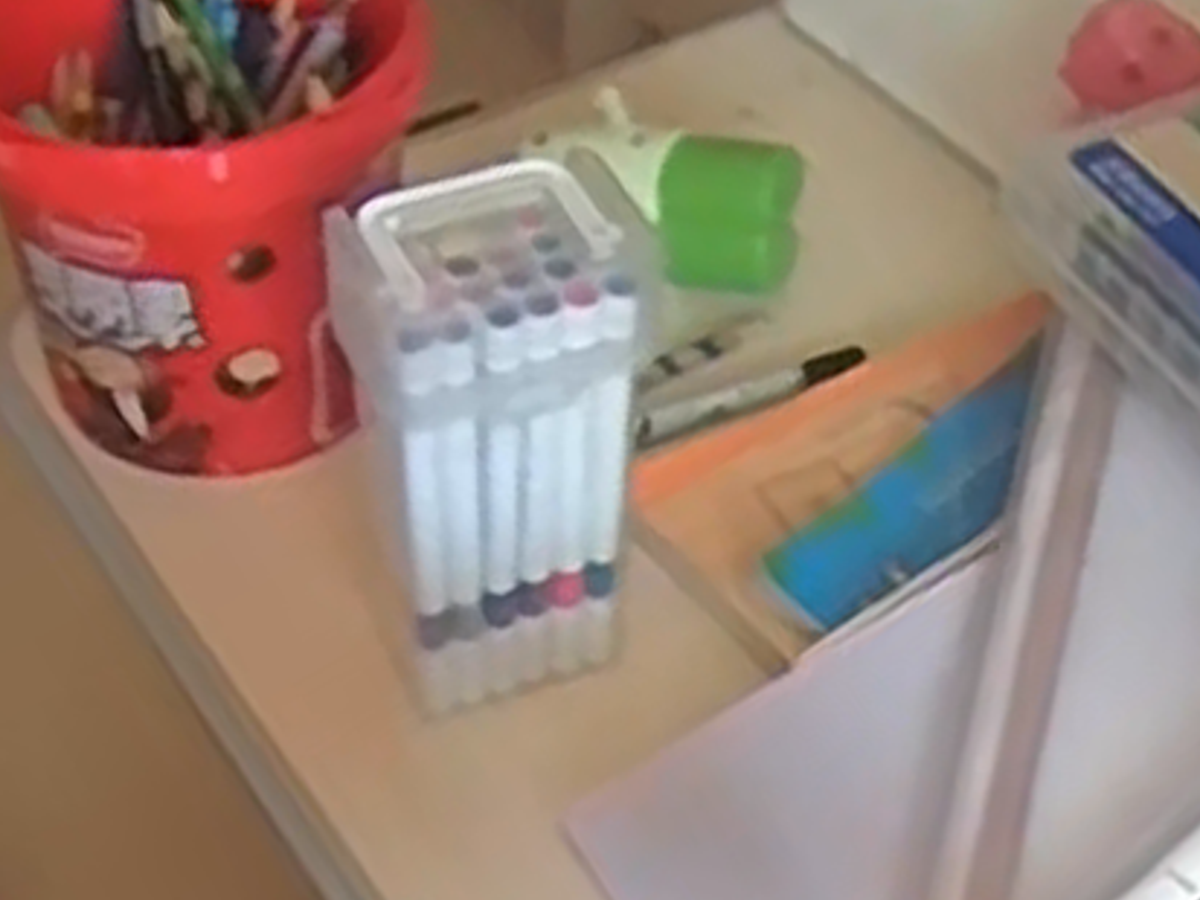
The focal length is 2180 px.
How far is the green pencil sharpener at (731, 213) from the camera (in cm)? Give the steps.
Edge pixels: (731, 137), (731, 292)
True size ~ 4.9 cm
Size in pixels = 292 - 137 = 155 px
Depth = focal length * true size / size in pixels = 2180 * 4.9 / 155 = 68.9 cm
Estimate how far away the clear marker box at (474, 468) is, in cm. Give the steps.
Edge pixels: (455, 174), (578, 674)
True size ~ 13.4 cm
Size in pixels = sqrt((578 - 455)**2 + (674 - 174)**2) = 515 px
Depth = focal length * true size / size in pixels = 2180 * 13.4 / 515 = 56.7 cm
